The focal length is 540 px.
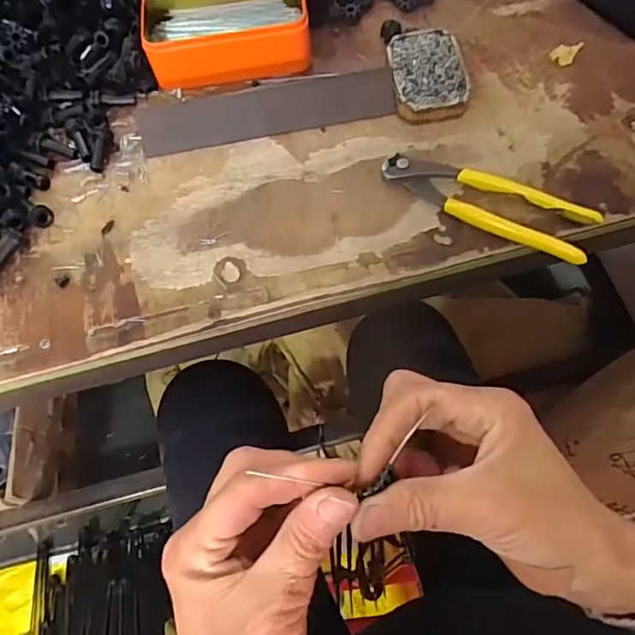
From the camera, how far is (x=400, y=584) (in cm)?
46.2

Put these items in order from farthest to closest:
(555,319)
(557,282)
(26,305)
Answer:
(557,282) > (555,319) > (26,305)

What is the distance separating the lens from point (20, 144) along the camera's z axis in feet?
1.53

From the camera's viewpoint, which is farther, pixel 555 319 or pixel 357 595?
pixel 555 319

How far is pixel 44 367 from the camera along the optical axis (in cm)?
39.8

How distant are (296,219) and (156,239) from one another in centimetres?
11.4

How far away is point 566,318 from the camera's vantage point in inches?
38.72

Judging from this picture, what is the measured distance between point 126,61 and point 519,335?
83.0 cm

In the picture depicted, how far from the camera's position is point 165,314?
0.41 m

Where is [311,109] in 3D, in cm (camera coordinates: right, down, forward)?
(-0.5, -17.7, 46.5)

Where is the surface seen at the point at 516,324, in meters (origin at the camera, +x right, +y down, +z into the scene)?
(0.381, 0.014, 1.042)

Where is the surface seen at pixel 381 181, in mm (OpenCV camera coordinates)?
(51, -109, 440)

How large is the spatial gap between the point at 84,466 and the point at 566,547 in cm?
104.7

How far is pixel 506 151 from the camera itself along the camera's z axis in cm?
44.3

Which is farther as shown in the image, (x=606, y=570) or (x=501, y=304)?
(x=501, y=304)

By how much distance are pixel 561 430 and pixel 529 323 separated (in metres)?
0.27

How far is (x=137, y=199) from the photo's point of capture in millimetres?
452

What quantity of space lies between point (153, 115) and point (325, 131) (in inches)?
5.86

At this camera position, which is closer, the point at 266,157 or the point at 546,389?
the point at 266,157

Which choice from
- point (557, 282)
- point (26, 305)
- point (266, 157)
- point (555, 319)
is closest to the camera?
point (26, 305)

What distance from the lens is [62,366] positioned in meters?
0.40

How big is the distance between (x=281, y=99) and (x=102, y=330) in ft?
0.79

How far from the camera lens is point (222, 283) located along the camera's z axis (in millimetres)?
416
